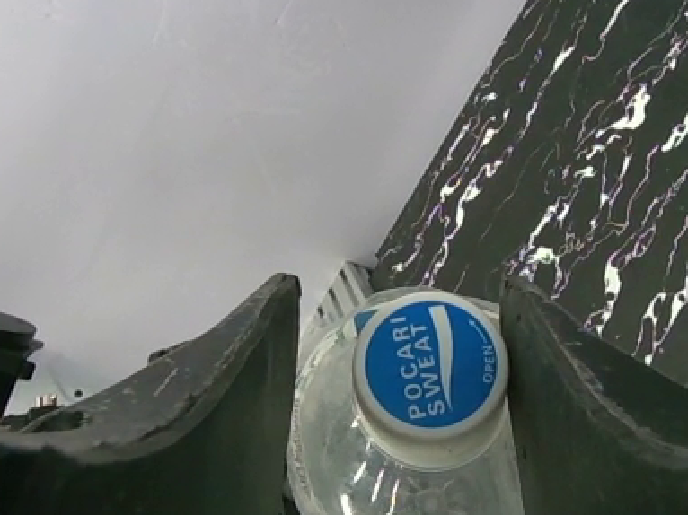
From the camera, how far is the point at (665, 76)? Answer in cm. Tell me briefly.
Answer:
Approximately 52.0 cm.
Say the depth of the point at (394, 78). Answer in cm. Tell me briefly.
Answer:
About 77.5 cm from the camera.
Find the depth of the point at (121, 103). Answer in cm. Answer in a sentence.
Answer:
The camera is 72.8 cm from the point at (121, 103).
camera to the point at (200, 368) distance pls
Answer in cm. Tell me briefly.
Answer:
Estimated at 9.7 cm.
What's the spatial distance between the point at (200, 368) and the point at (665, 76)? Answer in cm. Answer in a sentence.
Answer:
It's about 52.6 cm.
